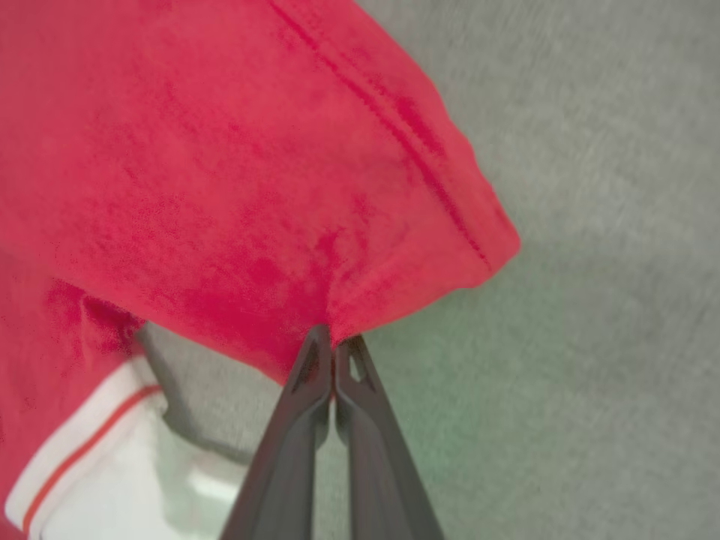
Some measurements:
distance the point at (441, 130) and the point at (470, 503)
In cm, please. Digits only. 13.8
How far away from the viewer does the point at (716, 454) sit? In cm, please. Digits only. 15.2
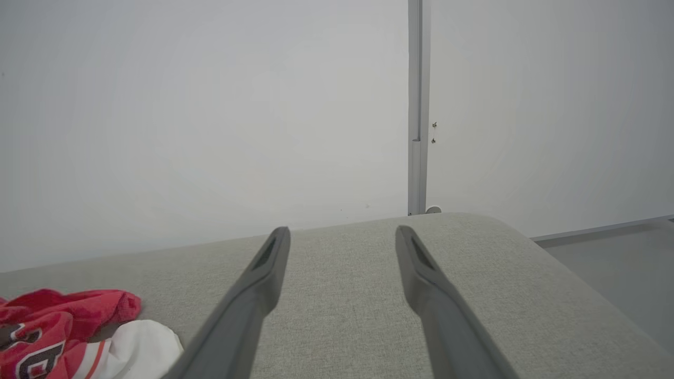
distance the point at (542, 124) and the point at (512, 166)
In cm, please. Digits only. 12.4
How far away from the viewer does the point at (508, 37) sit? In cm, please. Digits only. 56.3
